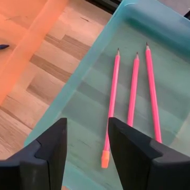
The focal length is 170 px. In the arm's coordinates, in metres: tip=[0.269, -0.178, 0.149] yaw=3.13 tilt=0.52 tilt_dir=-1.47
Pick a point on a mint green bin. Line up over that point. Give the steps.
Mint green bin: at (176, 36)
Going straight down, the gripper lands at: (87, 123)
Error right in the image ≈ 0.134 m
Error up in the image ≈ 0.128 m
Image right, in the arm's axes = (cos(yaw), sin(yaw)) = (cos(3.13), sin(3.13)) = (-1.000, 0.012)
Image up, in the arm's axes = (-sin(yaw), cos(yaw)) = (-0.012, -1.000)
Move = error right × image right + error up × image up = 0.134 × (-1.000, 0.012) + 0.128 × (-0.012, -1.000) = (-0.136, -0.126) m
Target = tip + move = (0.269, -0.178) + (-0.136, -0.126) = (0.133, -0.304) m
Distance to move = √((-0.136)² + (-0.126)²) = 0.185 m
Already lined up (within 0.02 m)? 0.185 ≥ 0.02, so no
